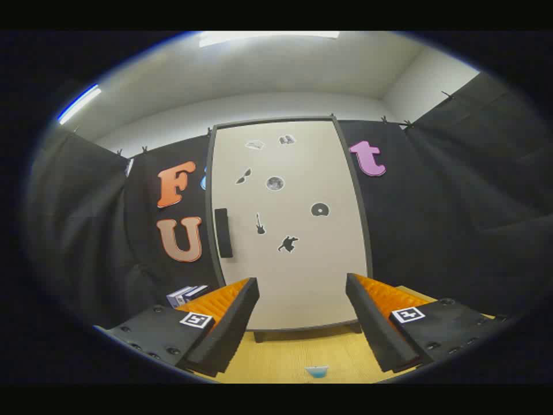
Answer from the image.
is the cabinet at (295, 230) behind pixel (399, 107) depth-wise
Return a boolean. false
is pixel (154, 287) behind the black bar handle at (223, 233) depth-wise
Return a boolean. true
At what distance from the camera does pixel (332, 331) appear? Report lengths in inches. It's about 20.8 in away.
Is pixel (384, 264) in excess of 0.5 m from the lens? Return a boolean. true
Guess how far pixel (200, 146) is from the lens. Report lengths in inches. Close to 46.3 in.
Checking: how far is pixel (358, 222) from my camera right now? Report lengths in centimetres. Around 48.7 cm.
